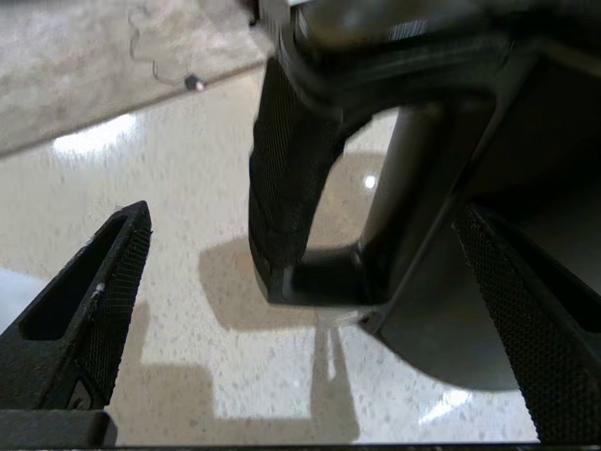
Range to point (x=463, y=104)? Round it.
9 cm
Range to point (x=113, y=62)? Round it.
170 cm
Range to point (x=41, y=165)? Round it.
30 cm
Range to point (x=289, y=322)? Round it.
23 cm
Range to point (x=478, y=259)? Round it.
11 cm
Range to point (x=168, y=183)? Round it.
29 cm
